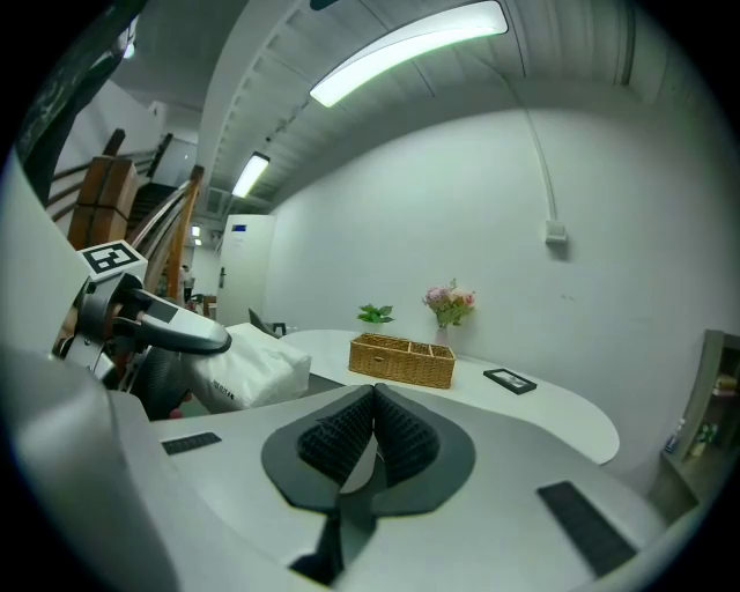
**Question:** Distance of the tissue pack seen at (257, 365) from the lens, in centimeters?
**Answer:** About 13 cm.

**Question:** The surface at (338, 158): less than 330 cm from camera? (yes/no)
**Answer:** Yes.

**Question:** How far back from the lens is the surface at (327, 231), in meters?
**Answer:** About 1.60 m.

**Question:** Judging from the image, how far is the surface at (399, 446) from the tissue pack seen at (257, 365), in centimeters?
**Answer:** About 13 cm.

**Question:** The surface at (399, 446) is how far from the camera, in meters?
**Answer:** About 0.08 m.

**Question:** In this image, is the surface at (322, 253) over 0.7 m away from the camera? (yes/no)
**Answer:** Yes.

